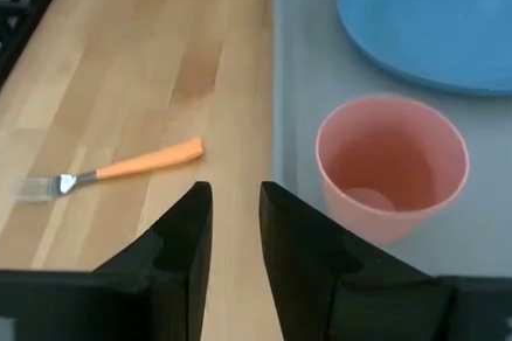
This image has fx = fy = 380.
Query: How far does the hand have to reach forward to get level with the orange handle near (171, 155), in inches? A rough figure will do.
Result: 10
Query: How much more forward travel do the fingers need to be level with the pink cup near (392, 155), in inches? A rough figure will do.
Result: 6
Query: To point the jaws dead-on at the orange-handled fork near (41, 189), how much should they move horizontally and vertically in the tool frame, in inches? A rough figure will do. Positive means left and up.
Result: [+7, -5]
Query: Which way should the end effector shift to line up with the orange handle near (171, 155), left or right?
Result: left
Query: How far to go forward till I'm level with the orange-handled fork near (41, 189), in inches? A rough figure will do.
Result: 10
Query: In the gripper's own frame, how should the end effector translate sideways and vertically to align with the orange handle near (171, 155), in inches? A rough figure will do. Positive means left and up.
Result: [+2, -4]
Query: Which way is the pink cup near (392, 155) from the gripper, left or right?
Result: right
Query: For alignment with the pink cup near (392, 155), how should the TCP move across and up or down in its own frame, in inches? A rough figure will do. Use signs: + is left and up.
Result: [-5, -2]
